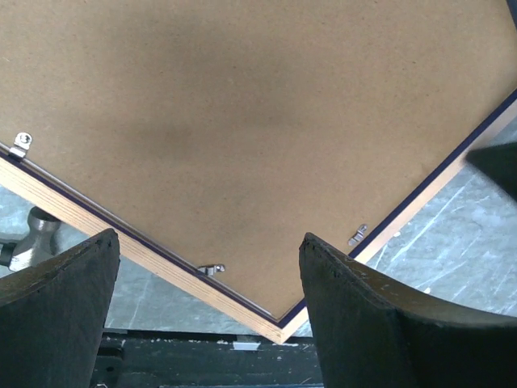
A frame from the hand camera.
Q1. how far to the board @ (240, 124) from the fingertips
A) 84mm
B) 119mm
A1. B) 119mm

Q2. how far to the hammer from the fingertips
A) 152mm
B) 285mm
A2. A) 152mm

Q3. how far to the small metal clip @ (18, 149) from the fingertips
A) 77mm
B) 277mm
C) 146mm
A3. C) 146mm

